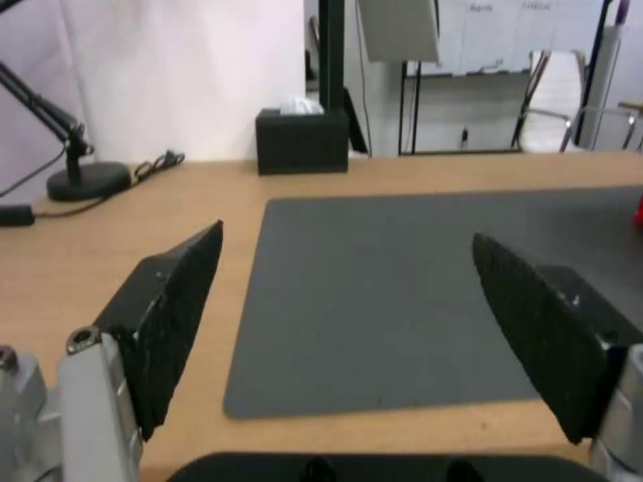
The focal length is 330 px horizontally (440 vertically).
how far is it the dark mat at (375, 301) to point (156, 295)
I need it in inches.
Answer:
The distance separating the dark mat at (375, 301) and point (156, 295) is roughly 11.6 in.
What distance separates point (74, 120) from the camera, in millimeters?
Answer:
In camera coordinates, point (74, 120) has a depth of 636 mm.
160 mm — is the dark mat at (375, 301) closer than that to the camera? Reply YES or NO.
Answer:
NO
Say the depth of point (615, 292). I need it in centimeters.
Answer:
The range from the camera to point (615, 292) is 36.4 cm.
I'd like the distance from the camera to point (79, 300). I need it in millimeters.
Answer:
In this image, the depth of point (79, 300) is roughly 368 mm.
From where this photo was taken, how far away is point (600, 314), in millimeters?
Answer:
Along the camera's viewing axis, point (600, 314) is 78 mm out.
